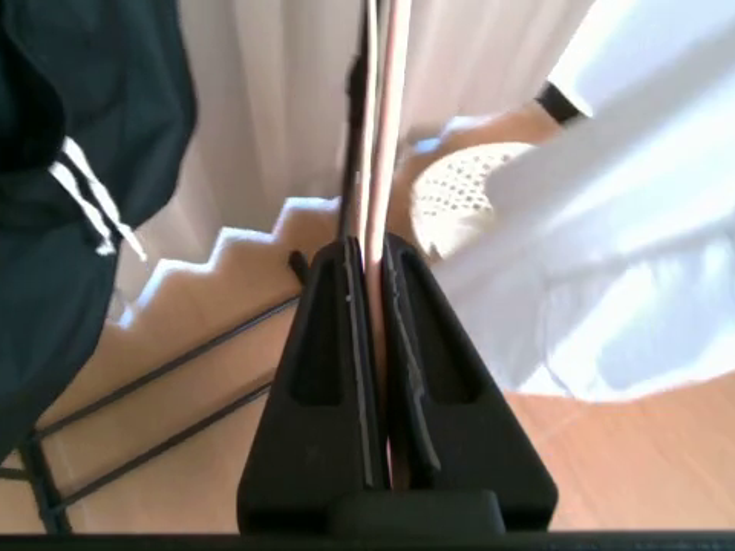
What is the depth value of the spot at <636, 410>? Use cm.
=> 131.7 centimeters
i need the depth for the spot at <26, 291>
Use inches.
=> 15.8 inches
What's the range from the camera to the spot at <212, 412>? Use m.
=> 1.191 meters
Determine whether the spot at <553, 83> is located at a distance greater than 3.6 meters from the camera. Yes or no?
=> no
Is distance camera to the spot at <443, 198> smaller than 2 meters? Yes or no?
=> yes
